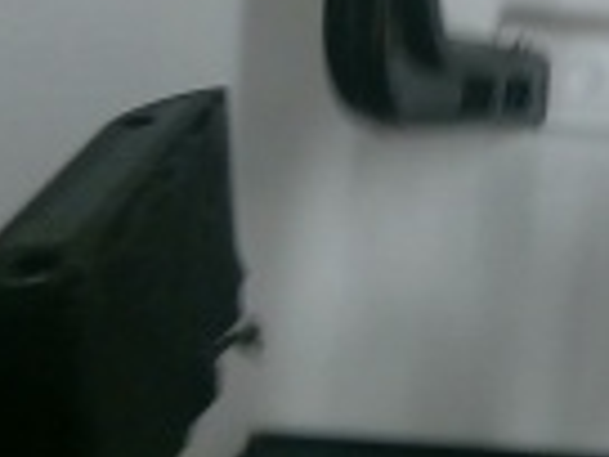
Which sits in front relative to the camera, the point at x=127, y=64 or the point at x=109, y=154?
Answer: point at x=109, y=154
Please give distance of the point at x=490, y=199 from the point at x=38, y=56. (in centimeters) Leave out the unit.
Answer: 6
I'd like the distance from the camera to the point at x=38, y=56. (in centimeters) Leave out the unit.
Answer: 13
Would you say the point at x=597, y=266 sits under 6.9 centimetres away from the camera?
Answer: No.
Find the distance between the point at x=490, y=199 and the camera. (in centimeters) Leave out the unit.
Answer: 13
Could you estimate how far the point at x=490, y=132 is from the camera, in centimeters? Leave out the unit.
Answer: 13
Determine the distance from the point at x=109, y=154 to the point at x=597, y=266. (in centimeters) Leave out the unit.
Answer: 7
